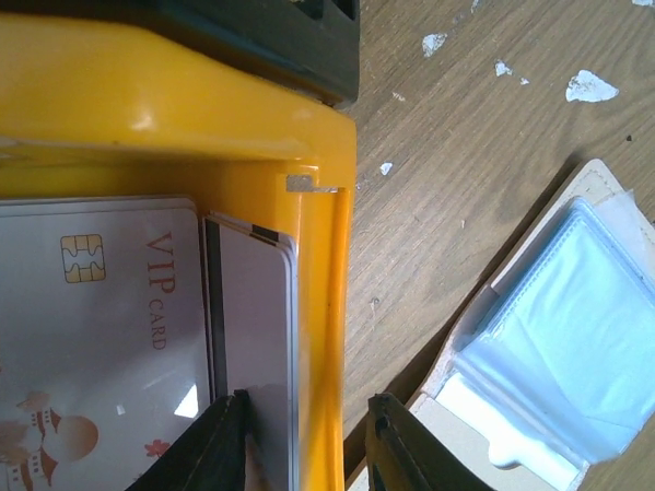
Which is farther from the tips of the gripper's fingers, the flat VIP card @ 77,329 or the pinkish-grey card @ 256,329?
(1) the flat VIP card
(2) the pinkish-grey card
1
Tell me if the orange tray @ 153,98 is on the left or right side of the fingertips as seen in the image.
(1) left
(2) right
1
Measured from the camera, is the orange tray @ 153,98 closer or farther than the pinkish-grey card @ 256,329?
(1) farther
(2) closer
2
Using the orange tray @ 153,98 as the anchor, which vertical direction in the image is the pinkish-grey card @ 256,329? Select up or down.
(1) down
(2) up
1
